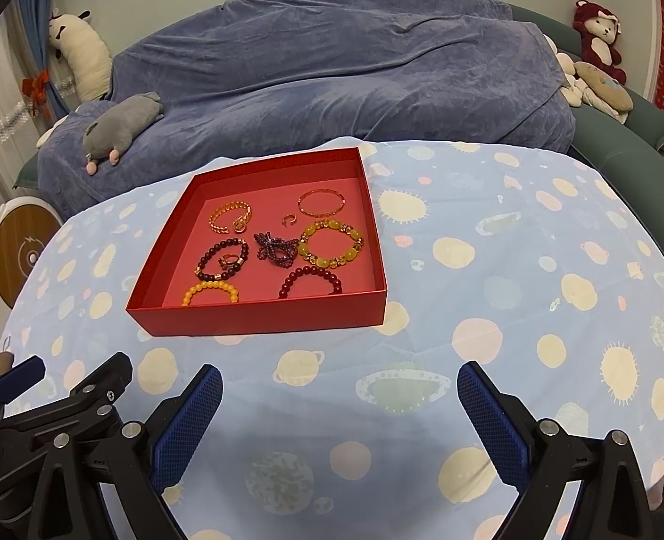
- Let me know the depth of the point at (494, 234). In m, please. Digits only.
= 0.302
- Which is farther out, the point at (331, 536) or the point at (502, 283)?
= point at (502, 283)
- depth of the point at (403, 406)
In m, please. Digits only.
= 0.197
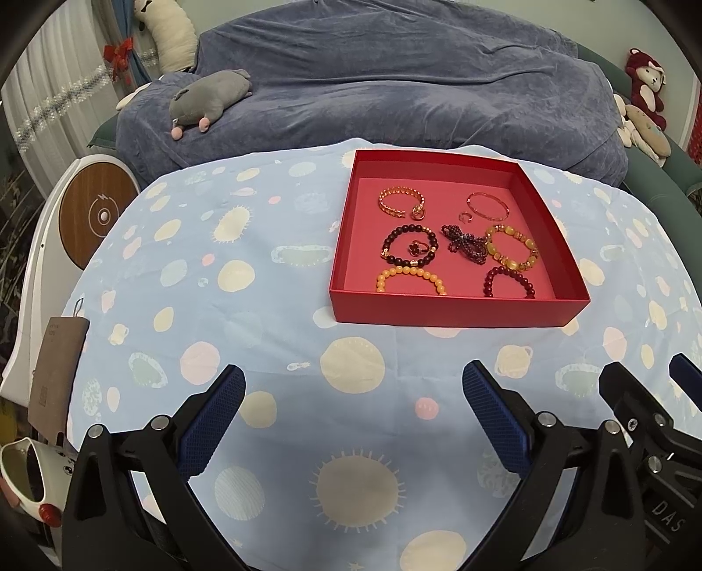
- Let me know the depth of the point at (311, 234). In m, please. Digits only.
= 0.312
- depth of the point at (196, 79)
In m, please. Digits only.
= 0.933
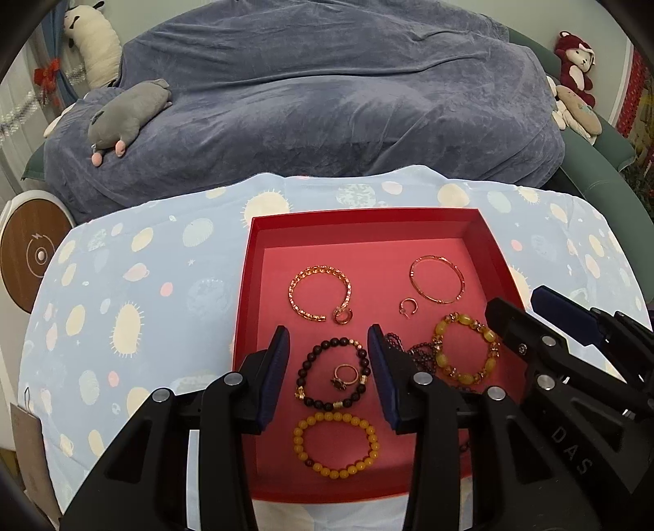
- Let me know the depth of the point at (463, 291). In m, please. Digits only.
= 0.233
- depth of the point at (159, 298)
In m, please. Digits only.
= 0.239
